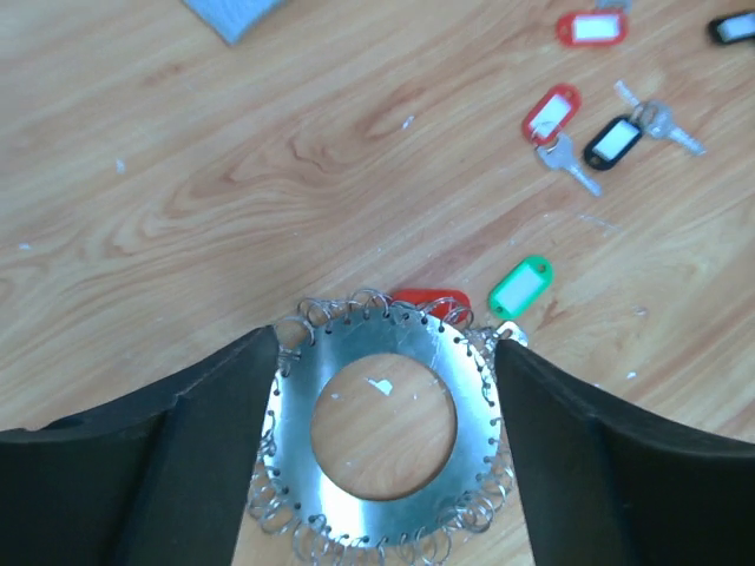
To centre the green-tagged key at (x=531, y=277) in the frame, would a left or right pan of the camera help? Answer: right
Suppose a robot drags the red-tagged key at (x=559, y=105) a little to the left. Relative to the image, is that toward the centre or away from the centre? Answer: toward the centre
